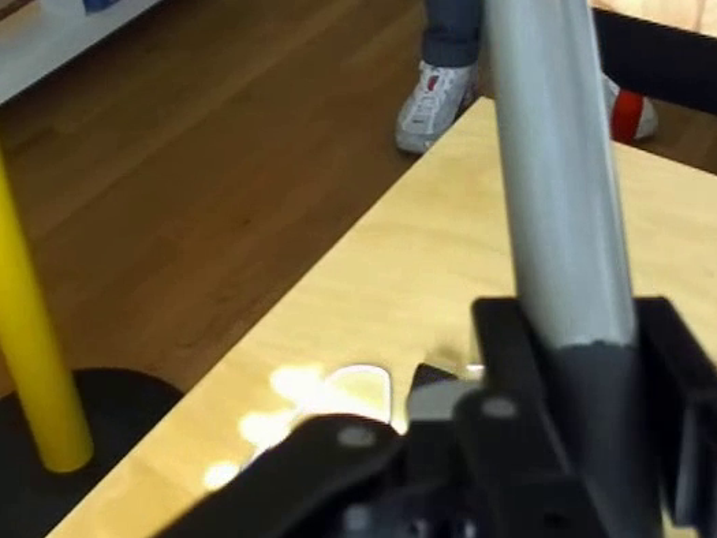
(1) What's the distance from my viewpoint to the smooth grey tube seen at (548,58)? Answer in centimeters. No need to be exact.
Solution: Approximately 16 cm
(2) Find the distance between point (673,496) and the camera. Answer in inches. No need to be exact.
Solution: Approximately 6 in
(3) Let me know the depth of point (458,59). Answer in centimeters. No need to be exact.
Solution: Approximately 187 cm
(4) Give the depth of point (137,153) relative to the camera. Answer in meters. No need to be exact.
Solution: Approximately 1.88 m
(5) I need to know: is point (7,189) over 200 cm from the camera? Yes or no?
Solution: No
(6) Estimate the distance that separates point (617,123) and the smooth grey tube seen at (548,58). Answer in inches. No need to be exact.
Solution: Approximately 24 in
